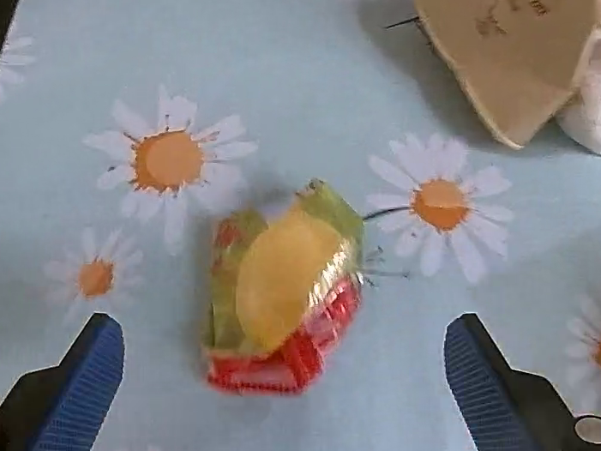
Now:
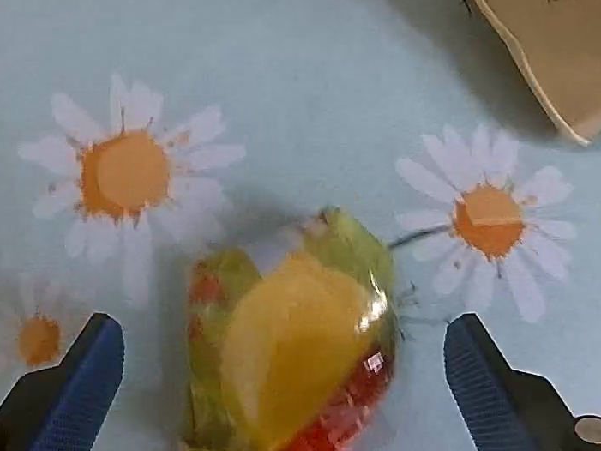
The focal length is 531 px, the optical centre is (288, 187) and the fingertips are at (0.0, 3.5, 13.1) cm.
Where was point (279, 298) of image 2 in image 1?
[280, 241]
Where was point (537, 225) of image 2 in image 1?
[479, 210]
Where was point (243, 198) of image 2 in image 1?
[255, 179]
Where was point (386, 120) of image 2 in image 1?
[363, 127]
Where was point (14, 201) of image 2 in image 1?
[80, 176]
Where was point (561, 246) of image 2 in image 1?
[499, 226]
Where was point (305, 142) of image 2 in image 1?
[302, 141]
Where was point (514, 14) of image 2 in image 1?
[460, 49]
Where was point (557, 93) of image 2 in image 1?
[492, 108]
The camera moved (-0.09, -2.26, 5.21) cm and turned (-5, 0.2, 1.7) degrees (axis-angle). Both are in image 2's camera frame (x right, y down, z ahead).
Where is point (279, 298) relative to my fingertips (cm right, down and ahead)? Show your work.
Same point in image 1: (280, 241)
Lens distortion: small
With the camera's turn undone = (280, 241) rotated by (5, -0.2, -1.7) degrees = (279, 195)
Shift in y = 195 - 298 = -103 px
Pixels from centre = 195 - 187 = 8 px
Depth = (focal length × move down - pixels from centre × move ahead) / shift = (531 × (-2.26) - 8 × 5.21) / (-103) = (-1200.06 - 41.68) / (-103) = -1241.74 / (-103) = 12.1 cm
Right of the camera = (x - centre x) × depth / focal length = (279 - 288) × 12.1 / 531 = -0.2 cm
Down from the camera = (y - centre y) × depth / focal length = (298 - 187) × 12.1 / 531 = 2.5 cm
From the fingertips = (right, down, depth) - fingertips = (-0.2, 2.5, 12.1) - (0.0, 3.5, 13.1) = (-0.2, -1.0, -1.0) cm
If I closed now, would that point be between the fingertips? maybe
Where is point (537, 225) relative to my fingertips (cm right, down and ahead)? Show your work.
Same point in image 1: (479, 210)
Lens distortion: noticeable, but triangulation still works here
With the camera's turn undone = (479, 210) rotated by (5, -0.2, -1.7) degrees = (477, 158)
Shift in y = 158 - 225 = -67 px
Pixels from centre = 158 - 187 = -29 px
Depth = (focal length × move down - pixels from centre × move ahead) / shift = (531 × (-2.26) - (-29) × 5.21) / (-67) = (-1200.06 - (-151.09)) / (-67) = -1048.97 / (-67) = 15.7 cm
Right of the camera ≈ 8.0 cm
Down from the camera ≈ 1.2 cm
From the fingertips = (right, down, depth) - fingertips = (8.0, 1.2, 15.7) - (0.0, 3.5, 13.1) = (8.0, -2.3, 2.6) cm
If I closed now, would that point be between the fingertips? no
